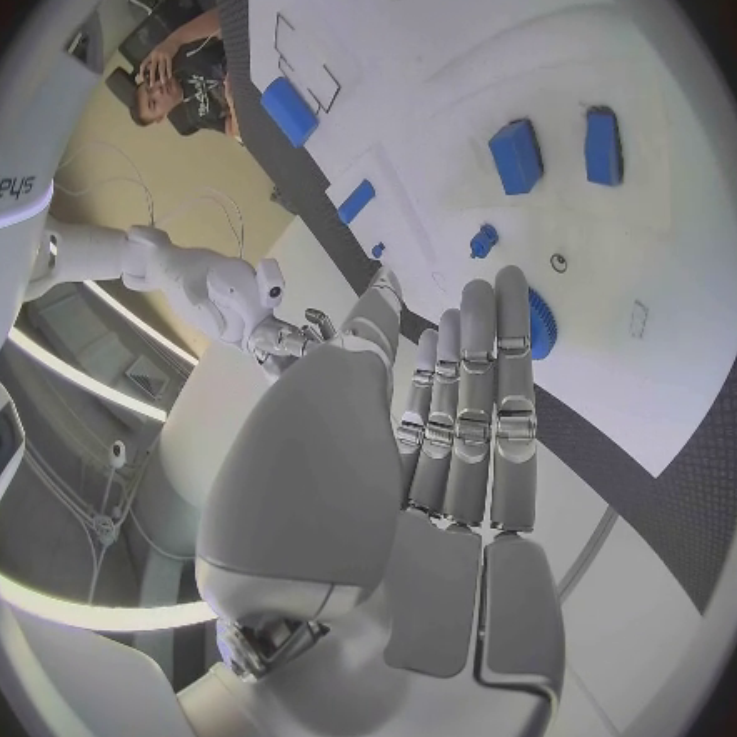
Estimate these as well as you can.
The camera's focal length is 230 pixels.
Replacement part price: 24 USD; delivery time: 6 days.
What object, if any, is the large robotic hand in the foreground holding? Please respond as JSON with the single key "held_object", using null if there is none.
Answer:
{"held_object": null}
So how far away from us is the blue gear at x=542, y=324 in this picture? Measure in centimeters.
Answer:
13.0 centimeters
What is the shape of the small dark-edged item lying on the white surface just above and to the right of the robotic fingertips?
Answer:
It is round, resembling a small ring.
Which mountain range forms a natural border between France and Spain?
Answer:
The Pyrenees form a natural border between France and Spain.
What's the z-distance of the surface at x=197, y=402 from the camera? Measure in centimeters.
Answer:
111.4 centimeters
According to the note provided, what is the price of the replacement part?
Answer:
The replacement part costs 24 USD.
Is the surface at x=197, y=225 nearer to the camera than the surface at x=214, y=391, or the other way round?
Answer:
the surface at x=214, y=391
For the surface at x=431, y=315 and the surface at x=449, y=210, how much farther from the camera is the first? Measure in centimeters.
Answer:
17.2 centimeters
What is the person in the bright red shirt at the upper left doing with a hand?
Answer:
The person's shirt is black rather than bright red, and a hand is raised to the head.
